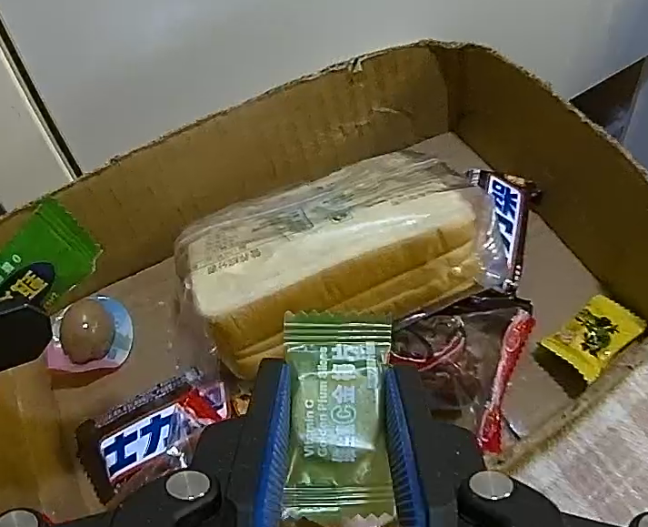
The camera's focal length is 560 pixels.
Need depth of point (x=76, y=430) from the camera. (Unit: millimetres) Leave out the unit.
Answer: 204
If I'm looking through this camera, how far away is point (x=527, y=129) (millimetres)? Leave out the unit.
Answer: 240
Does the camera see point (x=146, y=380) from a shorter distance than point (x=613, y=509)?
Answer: Nope.
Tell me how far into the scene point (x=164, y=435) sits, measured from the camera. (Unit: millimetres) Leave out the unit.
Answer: 187
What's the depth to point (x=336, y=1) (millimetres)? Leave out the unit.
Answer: 281
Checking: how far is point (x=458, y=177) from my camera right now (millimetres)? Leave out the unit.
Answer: 196
